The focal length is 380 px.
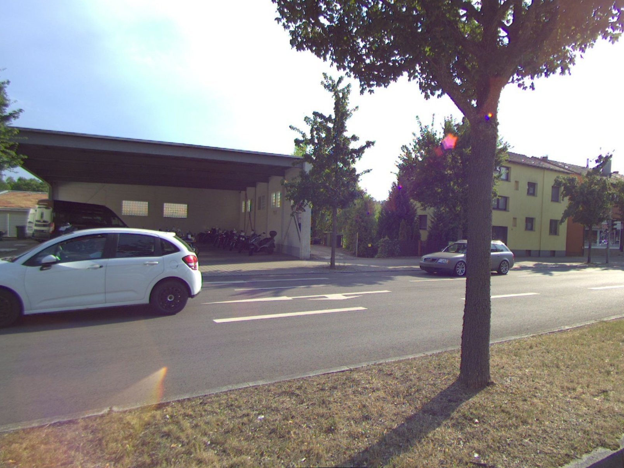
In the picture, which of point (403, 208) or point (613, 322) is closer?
point (613, 322)

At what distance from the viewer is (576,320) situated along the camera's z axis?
621 centimetres

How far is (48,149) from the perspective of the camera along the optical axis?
1855cm

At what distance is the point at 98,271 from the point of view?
6.59 metres

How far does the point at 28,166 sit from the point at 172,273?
21.3 m

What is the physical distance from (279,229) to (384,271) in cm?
1063

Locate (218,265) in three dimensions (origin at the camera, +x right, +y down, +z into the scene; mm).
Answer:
(-1794, 587, 7492)

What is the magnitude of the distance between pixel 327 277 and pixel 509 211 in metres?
22.5

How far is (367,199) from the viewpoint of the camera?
2884 cm

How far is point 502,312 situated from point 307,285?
517 cm

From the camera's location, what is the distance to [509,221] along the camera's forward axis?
29.2 meters

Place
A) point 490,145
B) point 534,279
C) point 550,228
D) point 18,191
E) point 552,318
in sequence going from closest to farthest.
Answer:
1. point 490,145
2. point 552,318
3. point 534,279
4. point 550,228
5. point 18,191

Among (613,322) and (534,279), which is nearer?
(613,322)

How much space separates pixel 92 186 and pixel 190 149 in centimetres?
2033

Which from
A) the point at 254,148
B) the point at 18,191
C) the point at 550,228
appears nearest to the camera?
the point at 254,148

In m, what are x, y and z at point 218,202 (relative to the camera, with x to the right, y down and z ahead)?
(-8.87, -2.93, 37.34)

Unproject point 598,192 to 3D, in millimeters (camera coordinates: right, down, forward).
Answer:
(19856, -2743, 25645)

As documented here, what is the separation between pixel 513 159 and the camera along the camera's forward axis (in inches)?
1144

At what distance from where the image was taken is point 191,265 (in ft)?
23.9

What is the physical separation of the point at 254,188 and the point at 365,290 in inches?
908

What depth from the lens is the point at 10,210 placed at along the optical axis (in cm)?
3376

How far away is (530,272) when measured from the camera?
629 inches

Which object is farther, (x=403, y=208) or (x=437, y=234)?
(x=403, y=208)
